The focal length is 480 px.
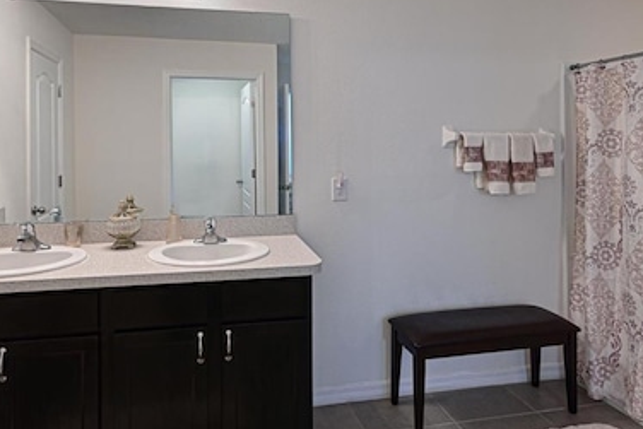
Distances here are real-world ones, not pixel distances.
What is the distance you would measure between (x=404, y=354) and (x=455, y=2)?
198 centimetres

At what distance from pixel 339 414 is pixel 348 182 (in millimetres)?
1200

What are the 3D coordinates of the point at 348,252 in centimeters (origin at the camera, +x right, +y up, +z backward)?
(13, -19, -266)

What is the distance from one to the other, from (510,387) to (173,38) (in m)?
2.66

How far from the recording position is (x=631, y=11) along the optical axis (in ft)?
9.81

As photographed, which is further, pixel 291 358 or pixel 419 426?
pixel 419 426

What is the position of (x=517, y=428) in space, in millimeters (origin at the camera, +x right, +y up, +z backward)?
(931, -1016, -2516)

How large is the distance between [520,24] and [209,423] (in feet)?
8.62

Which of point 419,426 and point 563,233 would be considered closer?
point 419,426

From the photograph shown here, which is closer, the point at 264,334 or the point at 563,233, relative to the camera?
the point at 264,334

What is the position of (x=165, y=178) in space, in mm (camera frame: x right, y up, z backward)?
(-780, 182, -2331)

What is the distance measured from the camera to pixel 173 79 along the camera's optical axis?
2276 mm

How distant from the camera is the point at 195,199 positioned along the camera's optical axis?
2389 mm

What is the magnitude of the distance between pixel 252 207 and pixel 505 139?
147cm

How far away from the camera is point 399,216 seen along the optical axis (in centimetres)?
272

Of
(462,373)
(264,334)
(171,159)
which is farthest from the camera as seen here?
(462,373)

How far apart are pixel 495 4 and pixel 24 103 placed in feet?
8.37

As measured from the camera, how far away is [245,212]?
2462 millimetres

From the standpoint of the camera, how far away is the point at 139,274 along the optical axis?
179 cm

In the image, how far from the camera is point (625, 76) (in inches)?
97.9

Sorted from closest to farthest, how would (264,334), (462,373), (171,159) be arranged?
(264,334) < (171,159) < (462,373)

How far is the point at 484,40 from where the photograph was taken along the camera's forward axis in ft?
9.00

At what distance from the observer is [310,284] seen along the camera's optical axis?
6.57 ft
